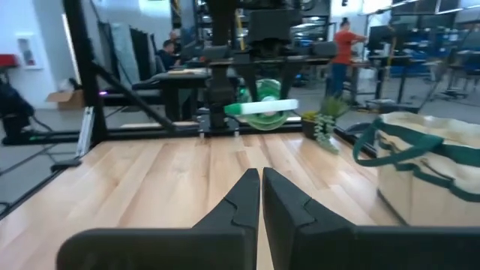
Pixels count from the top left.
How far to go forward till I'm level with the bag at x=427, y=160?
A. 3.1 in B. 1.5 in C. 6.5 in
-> C
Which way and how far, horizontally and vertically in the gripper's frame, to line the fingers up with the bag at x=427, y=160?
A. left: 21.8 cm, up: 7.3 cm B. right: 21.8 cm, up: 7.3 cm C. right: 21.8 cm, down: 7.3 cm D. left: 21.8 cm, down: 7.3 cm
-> C
